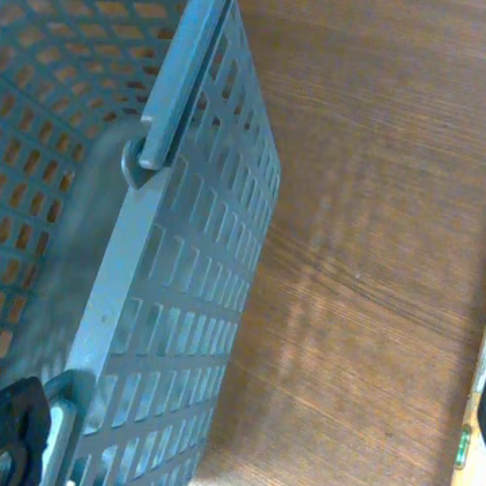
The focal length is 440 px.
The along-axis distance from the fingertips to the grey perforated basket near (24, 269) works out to 322 mm.
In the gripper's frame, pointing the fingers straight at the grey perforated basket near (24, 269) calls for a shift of 251 mm to the left and 150 mm down.
